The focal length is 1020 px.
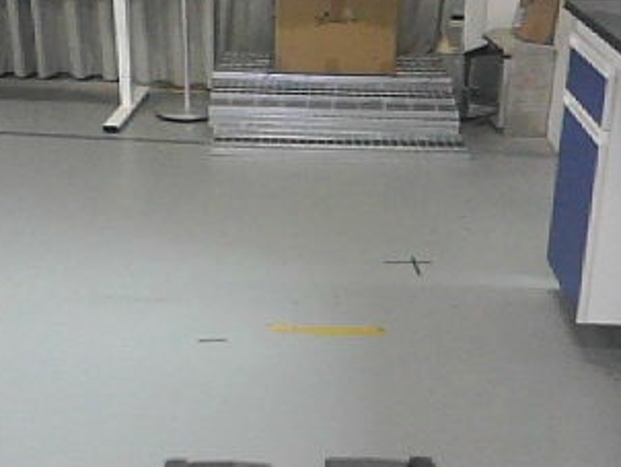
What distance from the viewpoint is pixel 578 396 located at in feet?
7.15

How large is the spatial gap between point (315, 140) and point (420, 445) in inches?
80.74

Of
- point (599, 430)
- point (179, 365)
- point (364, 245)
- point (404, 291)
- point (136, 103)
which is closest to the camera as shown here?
point (599, 430)

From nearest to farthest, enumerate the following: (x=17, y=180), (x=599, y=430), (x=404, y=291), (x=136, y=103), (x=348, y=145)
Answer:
(x=599, y=430), (x=404, y=291), (x=17, y=180), (x=348, y=145), (x=136, y=103)

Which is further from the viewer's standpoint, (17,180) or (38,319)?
(17,180)

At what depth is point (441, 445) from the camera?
1.98 m

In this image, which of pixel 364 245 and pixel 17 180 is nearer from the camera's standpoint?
pixel 364 245

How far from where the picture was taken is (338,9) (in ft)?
12.97

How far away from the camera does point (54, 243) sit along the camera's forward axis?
2.89 meters

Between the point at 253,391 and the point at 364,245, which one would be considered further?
the point at 364,245

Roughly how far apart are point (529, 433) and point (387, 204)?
134.6cm

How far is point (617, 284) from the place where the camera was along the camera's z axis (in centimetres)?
227.4

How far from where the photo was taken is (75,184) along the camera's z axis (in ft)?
11.12

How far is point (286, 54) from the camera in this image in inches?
157.93

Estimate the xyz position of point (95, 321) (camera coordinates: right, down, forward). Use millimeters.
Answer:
(-520, 214, 2447)

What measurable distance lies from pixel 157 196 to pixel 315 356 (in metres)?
1.19

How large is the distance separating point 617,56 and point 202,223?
4.802 ft

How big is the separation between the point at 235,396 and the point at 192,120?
217.7 centimetres

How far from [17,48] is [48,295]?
2315 mm

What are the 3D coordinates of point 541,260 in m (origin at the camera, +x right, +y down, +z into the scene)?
(0.651, 0.076, 2.875)

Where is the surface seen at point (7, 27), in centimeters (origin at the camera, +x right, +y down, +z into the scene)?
(-135.2, -91.7, 456.2)

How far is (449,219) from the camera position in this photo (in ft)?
10.39

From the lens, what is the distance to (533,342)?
2.41 meters
